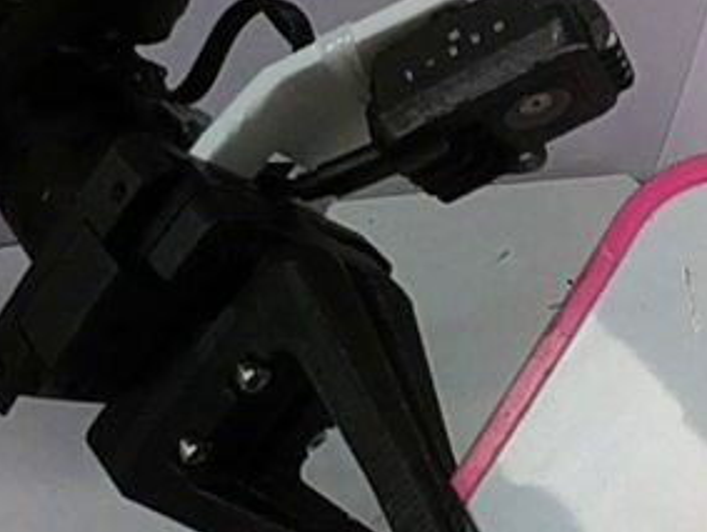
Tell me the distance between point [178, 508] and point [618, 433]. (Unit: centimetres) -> Approximately 9.3 cm
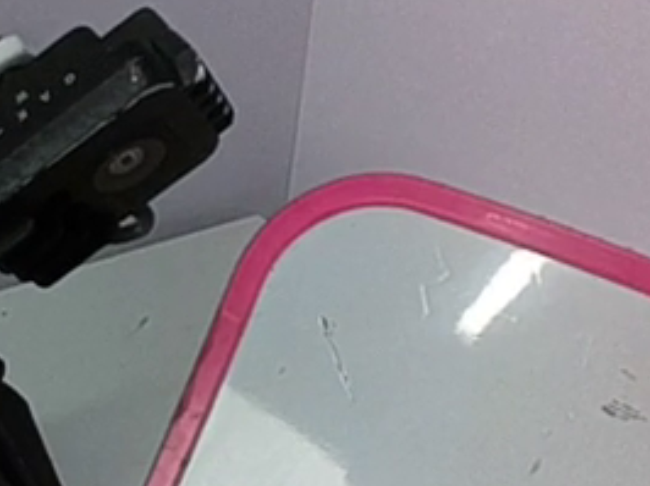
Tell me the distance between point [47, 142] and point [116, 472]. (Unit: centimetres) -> Approximately 34.2 cm
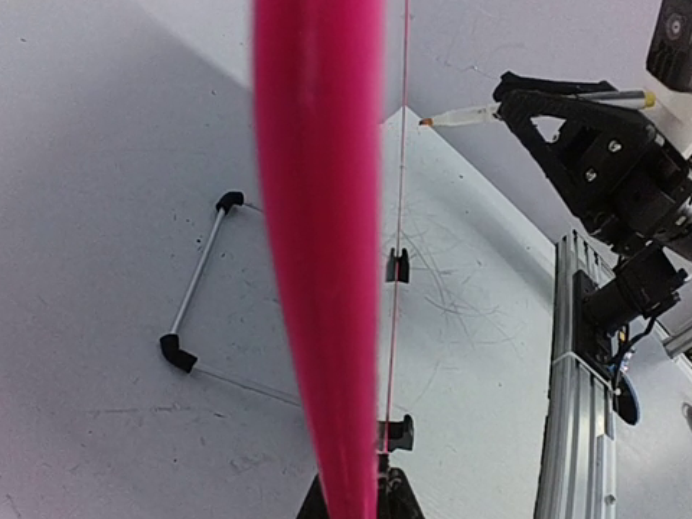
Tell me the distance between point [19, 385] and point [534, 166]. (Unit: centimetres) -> Approximately 71.7 cm
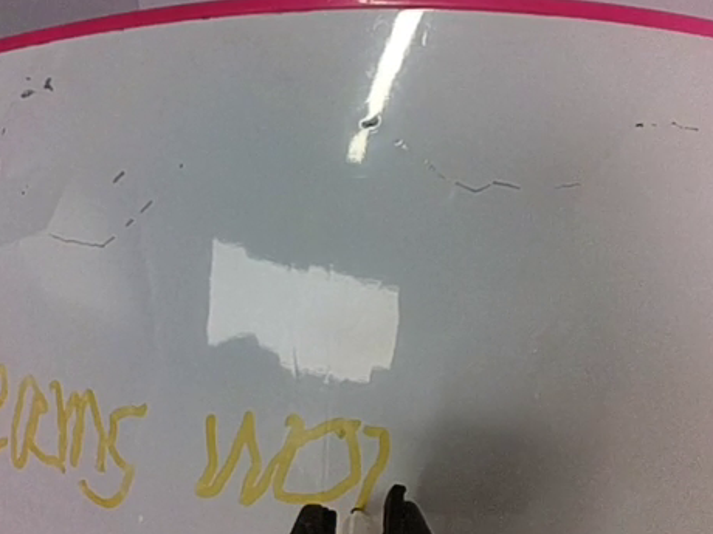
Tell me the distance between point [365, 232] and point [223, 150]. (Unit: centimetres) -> Approximately 4.6 cm
